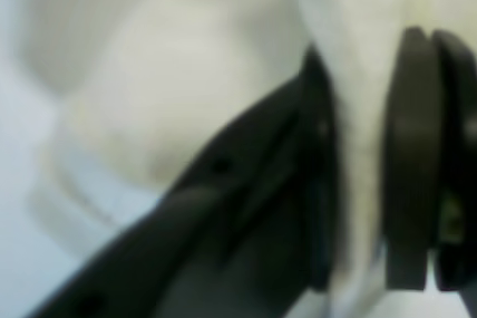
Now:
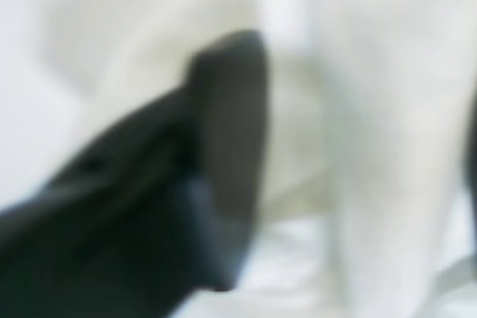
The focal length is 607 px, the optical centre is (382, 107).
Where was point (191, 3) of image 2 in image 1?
[240, 44]
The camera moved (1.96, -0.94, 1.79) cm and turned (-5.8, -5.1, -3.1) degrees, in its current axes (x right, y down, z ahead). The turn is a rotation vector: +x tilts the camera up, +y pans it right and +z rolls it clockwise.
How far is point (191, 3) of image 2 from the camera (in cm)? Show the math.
In image 1: (240, 44)
Lens distortion: small
Corrected for the turn = (240, 44) rotated by (5.8, 5.1, 3.1) degrees = (299, -24)
Shift in x = 299 - 191 = 108 px
Pixels from centre = 299 - 382 = -83 px
Depth = (focal length * move right - pixels from centre * move ahead) / shift = (607 * 1.96 - (-83) * 1.79) / 108 = (1189.72 - (-148.57)) / 108 = 1338.29 / 108 = 12.4 cm
